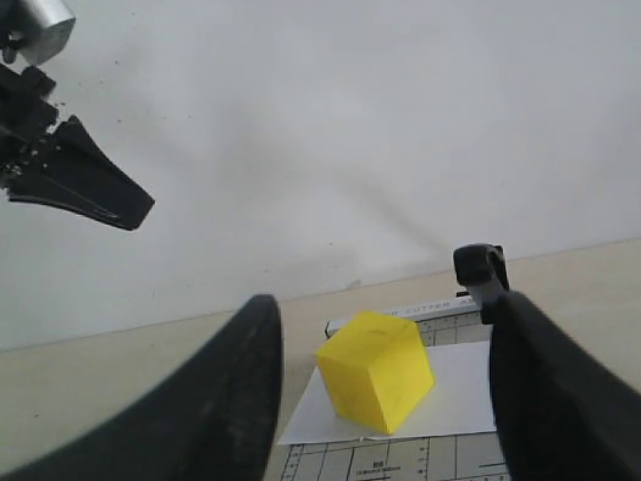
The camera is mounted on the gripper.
Along the approach direction, how far is the cube at (375, 370) past the fingertips?

About 0.264 m.

Which way and how far, horizontally and vertically, to line the fingers up with the cube at (375, 370)?

0.006 m to the left / 0.219 m down.

